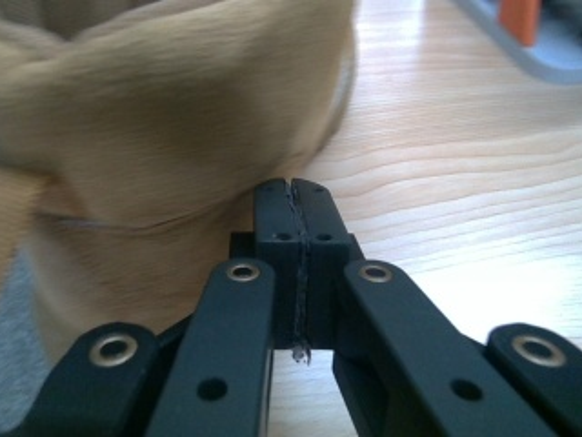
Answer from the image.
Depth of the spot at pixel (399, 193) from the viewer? Roughly 22.5 centimetres from the viewpoint.
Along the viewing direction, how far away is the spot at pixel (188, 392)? 5.0 centimetres or so.
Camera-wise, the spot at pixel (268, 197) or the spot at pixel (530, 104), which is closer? I'd say the spot at pixel (268, 197).
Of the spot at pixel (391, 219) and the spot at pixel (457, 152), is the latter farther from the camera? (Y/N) Y
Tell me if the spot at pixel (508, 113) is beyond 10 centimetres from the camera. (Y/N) Y
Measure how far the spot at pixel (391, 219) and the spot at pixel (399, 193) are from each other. Estimated: 1.9 centimetres.
